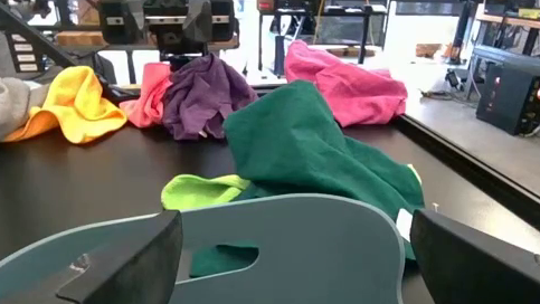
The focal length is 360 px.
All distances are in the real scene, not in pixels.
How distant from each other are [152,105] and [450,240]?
0.563 meters

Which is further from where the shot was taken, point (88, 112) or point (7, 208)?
point (88, 112)

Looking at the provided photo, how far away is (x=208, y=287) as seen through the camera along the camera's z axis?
0.209 meters

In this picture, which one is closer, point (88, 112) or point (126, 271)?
point (126, 271)

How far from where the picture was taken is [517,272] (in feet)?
0.221

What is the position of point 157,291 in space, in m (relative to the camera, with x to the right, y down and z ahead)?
(-0.027, 0.033, 0.084)

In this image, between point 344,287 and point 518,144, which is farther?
point 518,144

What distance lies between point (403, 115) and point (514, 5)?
147.36 inches

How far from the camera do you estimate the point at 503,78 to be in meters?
3.124

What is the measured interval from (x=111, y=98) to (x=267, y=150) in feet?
1.516

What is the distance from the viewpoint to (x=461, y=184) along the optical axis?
17.68 inches

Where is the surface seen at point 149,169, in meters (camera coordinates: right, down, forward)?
(-0.156, 0.023, 0.467)

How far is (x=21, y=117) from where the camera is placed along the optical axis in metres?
0.546

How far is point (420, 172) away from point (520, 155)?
8.947 ft

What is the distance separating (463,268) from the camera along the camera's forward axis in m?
0.082

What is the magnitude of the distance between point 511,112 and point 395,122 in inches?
119.04

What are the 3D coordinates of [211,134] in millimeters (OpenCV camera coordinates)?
(-91, -27, 571)

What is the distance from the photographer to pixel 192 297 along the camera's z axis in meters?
0.210

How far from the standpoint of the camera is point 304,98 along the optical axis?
14.64 inches

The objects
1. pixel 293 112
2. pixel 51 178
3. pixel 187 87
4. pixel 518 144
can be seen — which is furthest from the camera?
pixel 518 144

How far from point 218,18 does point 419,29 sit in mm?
4380

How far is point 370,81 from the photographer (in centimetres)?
65.0

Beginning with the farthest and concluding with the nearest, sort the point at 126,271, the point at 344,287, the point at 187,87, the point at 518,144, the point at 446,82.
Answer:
1. the point at 446,82
2. the point at 518,144
3. the point at 187,87
4. the point at 344,287
5. the point at 126,271
